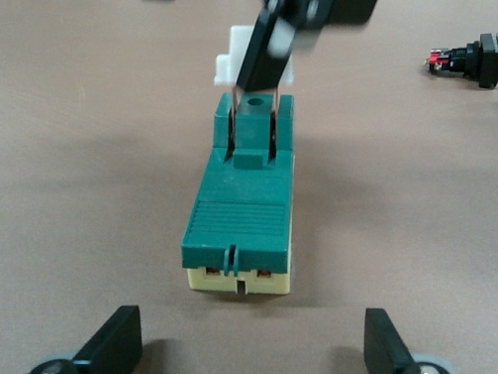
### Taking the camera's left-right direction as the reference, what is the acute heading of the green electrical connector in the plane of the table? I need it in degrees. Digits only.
84

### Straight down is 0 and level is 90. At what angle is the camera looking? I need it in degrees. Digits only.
51

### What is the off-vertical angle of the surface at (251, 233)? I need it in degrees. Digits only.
86

